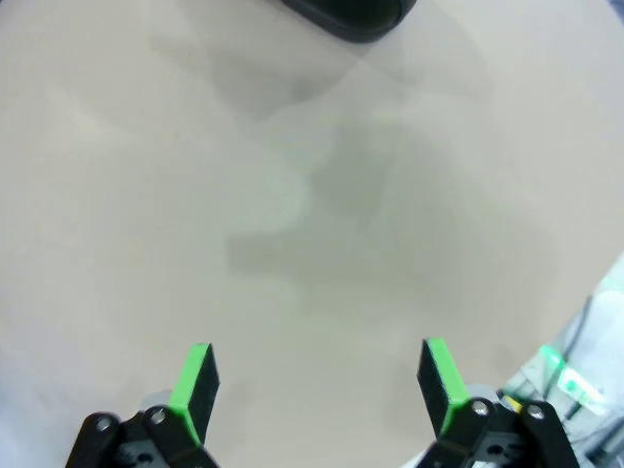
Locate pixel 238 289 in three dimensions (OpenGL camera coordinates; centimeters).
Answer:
(-5.4, -4.0, -27.4)

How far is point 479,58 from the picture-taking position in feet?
0.804

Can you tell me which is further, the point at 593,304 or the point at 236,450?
the point at 593,304

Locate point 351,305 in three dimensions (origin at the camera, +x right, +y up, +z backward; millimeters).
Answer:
(29, -53, -277)

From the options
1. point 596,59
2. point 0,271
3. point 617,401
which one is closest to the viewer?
point 596,59

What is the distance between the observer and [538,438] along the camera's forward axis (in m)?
0.071

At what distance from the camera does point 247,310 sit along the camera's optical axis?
276 mm

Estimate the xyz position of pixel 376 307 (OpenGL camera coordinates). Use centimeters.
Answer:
(4.8, -5.5, -27.8)

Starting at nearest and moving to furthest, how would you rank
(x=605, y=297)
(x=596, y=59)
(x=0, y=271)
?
(x=596, y=59) < (x=0, y=271) < (x=605, y=297)

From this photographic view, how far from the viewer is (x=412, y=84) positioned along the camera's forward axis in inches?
9.81

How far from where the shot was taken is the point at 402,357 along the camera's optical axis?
0.286m

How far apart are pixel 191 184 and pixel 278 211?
0.065 metres

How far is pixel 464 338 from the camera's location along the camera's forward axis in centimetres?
28.4

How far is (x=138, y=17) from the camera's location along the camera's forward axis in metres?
0.235

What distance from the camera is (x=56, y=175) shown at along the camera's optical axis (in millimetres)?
255

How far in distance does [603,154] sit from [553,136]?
62mm

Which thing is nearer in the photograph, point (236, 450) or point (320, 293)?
point (320, 293)

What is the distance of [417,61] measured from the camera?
24.6 centimetres

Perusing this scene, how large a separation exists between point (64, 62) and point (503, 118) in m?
0.348

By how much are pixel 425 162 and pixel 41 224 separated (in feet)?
1.017

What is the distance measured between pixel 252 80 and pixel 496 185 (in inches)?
7.62

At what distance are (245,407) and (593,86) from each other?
40.8 centimetres

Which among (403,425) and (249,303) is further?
(403,425)
